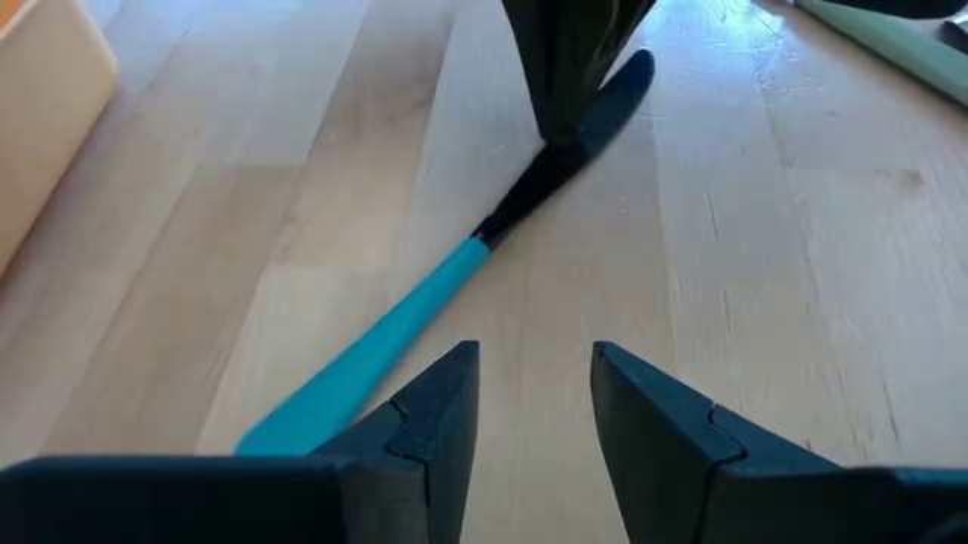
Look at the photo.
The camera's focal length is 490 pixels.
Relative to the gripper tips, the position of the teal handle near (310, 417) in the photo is lower.
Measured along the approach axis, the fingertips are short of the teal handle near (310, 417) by 0.022 metres.
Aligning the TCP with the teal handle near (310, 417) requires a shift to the left.
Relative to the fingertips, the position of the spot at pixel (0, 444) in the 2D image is lower.
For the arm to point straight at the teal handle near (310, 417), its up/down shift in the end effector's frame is 0.031 metres down.
